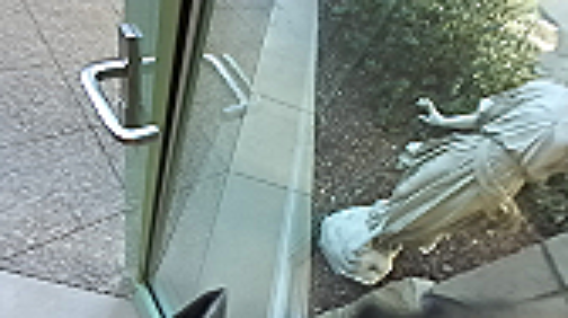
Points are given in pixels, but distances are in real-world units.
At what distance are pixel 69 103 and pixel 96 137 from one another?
21.9 cm

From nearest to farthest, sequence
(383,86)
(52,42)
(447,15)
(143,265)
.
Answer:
(447,15), (383,86), (143,265), (52,42)

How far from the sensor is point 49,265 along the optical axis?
41.34 inches

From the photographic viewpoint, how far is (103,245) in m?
1.142

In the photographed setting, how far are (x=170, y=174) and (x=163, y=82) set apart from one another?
276mm

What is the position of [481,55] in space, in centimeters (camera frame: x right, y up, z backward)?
(18.0, 9.4, -27.6)

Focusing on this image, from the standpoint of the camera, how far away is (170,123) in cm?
53.1

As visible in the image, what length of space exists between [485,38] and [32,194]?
4.739ft

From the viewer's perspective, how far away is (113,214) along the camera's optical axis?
1.215m

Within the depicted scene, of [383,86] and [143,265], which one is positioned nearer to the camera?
[383,86]

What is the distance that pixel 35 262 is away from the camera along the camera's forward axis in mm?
1041

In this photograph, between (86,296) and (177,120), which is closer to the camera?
(177,120)

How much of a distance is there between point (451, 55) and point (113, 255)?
1245 millimetres

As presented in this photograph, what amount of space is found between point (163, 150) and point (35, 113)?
111.7cm

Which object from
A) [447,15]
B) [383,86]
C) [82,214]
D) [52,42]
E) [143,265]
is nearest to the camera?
[447,15]

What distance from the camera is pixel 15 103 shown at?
130.8 cm

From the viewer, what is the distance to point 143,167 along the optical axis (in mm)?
662

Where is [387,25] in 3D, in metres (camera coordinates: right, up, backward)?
(0.105, 0.134, -0.307)

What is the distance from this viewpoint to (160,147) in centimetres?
58.1

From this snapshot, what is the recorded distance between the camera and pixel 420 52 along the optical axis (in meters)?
0.299

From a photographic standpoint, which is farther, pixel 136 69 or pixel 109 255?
pixel 109 255

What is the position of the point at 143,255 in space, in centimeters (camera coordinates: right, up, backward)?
(-40.6, -28.2, -89.0)

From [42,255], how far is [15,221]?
0.535 feet
